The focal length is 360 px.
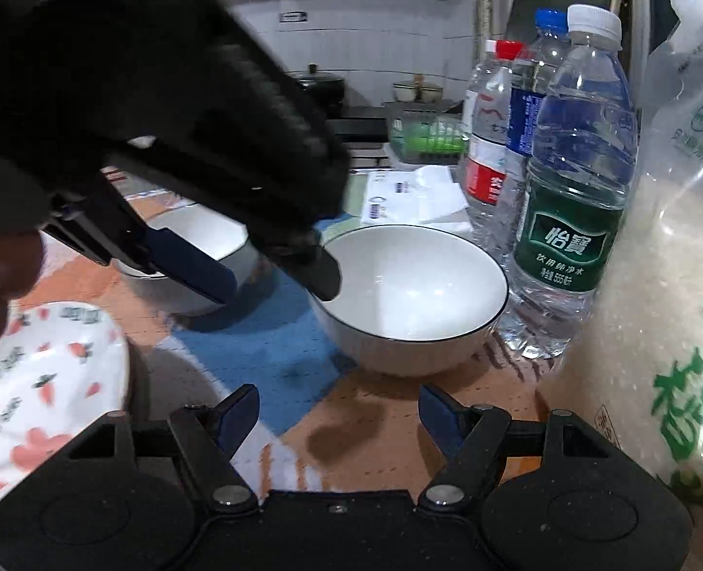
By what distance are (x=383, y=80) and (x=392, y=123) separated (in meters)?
1.248

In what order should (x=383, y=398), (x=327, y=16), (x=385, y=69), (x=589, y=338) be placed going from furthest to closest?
1. (x=385, y=69)
2. (x=327, y=16)
3. (x=383, y=398)
4. (x=589, y=338)

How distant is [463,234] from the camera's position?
0.284 meters

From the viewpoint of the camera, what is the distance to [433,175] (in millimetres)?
363

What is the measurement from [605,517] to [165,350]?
263 mm

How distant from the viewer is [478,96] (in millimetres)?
284

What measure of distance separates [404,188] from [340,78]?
122.0 centimetres

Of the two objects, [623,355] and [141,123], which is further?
[623,355]

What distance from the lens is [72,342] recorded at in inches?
7.61

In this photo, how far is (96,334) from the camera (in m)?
0.190

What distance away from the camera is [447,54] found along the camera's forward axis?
140.0cm

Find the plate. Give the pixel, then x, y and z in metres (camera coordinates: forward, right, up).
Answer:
(37,390), at (0.165, -0.209, -0.066)

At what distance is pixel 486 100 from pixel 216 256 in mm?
269

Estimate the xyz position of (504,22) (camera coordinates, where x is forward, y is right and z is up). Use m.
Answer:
(0.826, 0.480, 0.824)

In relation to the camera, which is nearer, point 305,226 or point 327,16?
point 305,226

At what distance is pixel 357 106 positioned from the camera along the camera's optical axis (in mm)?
1507

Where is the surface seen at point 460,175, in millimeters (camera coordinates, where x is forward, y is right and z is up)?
(343, 111, 112)

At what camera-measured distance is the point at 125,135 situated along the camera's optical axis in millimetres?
63
